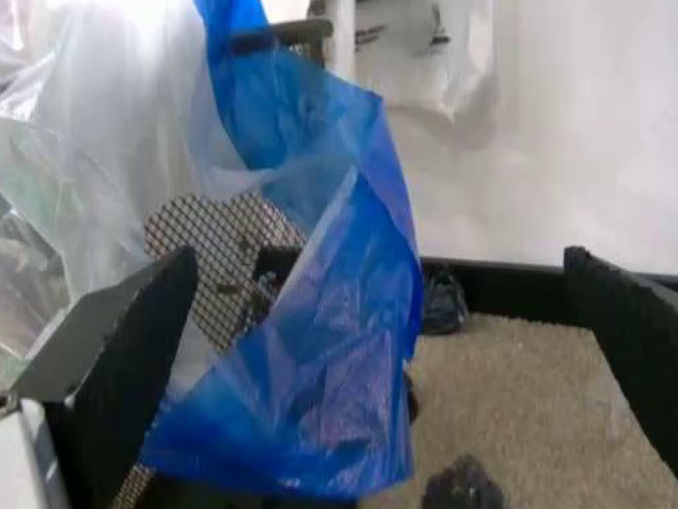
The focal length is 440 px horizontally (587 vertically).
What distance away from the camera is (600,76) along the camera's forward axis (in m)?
0.400

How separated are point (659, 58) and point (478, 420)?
0.284m

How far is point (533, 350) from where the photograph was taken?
1.501 feet

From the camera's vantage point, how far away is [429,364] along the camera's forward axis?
18.80 inches

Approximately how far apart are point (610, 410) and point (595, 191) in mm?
157

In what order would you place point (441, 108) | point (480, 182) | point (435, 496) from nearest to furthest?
point (435, 496) → point (441, 108) → point (480, 182)

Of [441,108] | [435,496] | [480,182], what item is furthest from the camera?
[480,182]

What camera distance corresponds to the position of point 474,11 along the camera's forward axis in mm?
350

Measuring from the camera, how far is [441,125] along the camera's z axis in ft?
1.599

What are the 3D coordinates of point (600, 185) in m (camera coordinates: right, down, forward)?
(0.254, -0.051, 0.426)

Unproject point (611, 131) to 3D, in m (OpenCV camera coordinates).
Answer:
(0.255, -0.086, 0.408)

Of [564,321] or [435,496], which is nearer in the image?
[435,496]

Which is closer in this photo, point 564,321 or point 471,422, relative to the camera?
point 471,422

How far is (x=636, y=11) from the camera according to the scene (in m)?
0.374

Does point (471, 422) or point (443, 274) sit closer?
point (471, 422)

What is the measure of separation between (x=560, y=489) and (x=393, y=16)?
361 mm

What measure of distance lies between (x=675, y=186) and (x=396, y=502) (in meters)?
0.328

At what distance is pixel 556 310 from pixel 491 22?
0.245 meters

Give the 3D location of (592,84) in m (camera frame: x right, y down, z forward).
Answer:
(0.235, -0.119, 0.405)

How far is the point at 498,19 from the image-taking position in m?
0.427

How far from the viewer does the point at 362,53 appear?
495 mm

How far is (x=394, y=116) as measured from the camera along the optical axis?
0.514 meters

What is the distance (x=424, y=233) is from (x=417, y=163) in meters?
0.067
